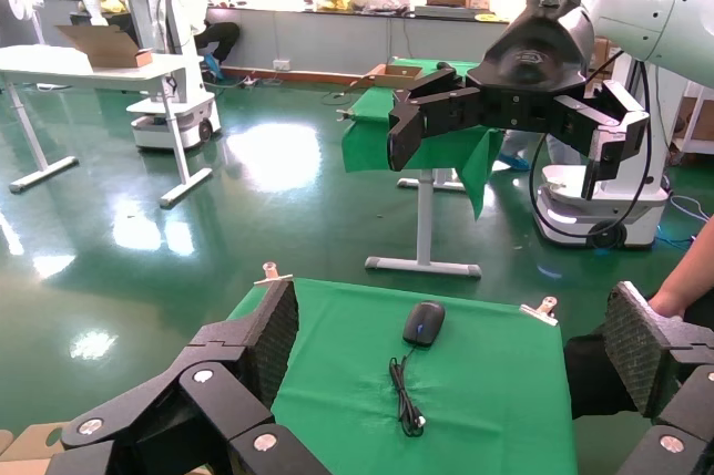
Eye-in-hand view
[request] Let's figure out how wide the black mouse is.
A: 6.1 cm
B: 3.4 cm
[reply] A: 6.1 cm
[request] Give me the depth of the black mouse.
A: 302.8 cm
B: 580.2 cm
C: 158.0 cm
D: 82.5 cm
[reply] D: 82.5 cm
